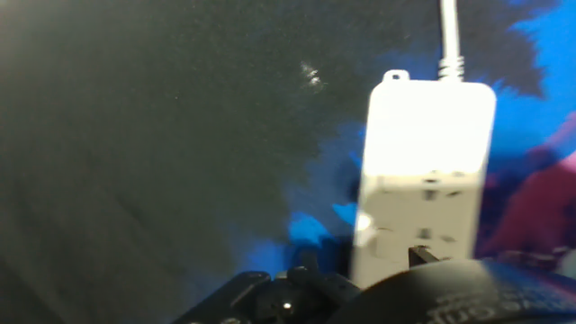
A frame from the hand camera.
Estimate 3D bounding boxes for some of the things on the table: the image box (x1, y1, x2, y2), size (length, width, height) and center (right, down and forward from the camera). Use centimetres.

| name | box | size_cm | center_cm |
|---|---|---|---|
| white power strip | [352, 70, 496, 288] | [14.3, 7.9, 1.7] | [9.0, 1.5, 27.3] |

